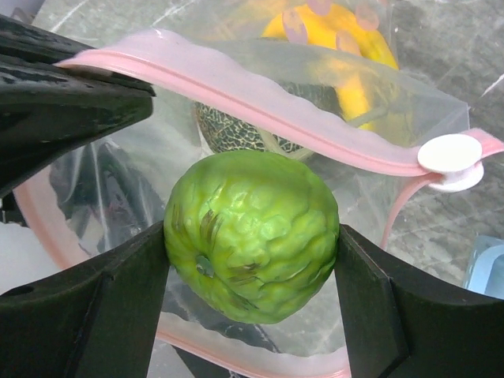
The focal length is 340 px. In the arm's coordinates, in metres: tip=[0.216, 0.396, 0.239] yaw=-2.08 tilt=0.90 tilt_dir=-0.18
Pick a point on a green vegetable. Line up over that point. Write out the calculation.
Green vegetable: at (251, 228)
Going straight down, the gripper lands at: (255, 230)
Gap right in the picture ≈ 0.014 m
Gap up in the picture ≈ 0.006 m
Picture right, in the arm's axes = (cos(yaw), sin(yaw)) = (cos(-2.08), sin(-2.08)) = (-0.487, -0.873)
Picture up, in the arm's axes = (-sin(yaw), cos(yaw)) = (0.873, -0.487)
Move = gap right × picture right + gap up × picture up = 0.014 × (-0.487, -0.873) + 0.006 × (0.873, -0.487) = (-0.002, -0.015) m
Goal = tip + move = (0.216, 0.396) + (-0.002, -0.015) = (0.214, 0.381) m
Distance to move = √((-0.002)² + (-0.015)²) = 0.015 m
Lined up to begin with (within 0.02 m)? 0.015 < 0.02, so yes
